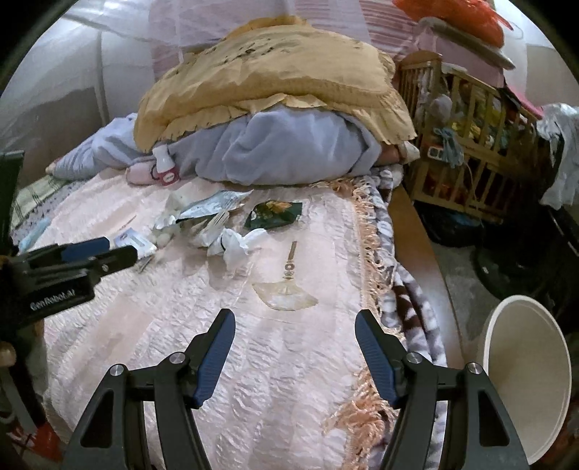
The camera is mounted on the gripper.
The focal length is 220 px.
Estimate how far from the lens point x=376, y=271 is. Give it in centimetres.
23.6 cm.
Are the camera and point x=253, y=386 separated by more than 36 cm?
No.
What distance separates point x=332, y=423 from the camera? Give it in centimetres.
13.2 cm.
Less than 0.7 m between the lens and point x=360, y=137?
Yes.
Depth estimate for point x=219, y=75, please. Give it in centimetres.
31.9 cm.
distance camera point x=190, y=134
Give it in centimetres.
39.3 cm.
